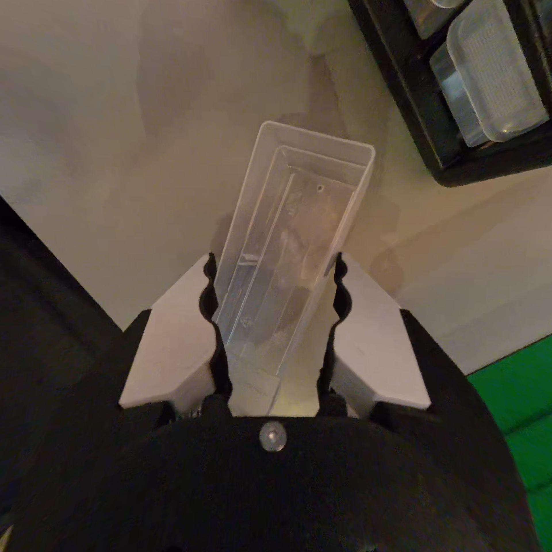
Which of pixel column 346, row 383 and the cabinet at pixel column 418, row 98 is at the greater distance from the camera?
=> the cabinet at pixel column 418, row 98
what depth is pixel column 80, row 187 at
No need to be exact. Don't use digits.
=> fourteen centimetres
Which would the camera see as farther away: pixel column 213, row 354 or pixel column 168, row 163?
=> pixel column 168, row 163
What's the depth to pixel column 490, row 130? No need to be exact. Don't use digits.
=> eleven centimetres
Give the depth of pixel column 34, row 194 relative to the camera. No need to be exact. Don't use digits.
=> fourteen centimetres
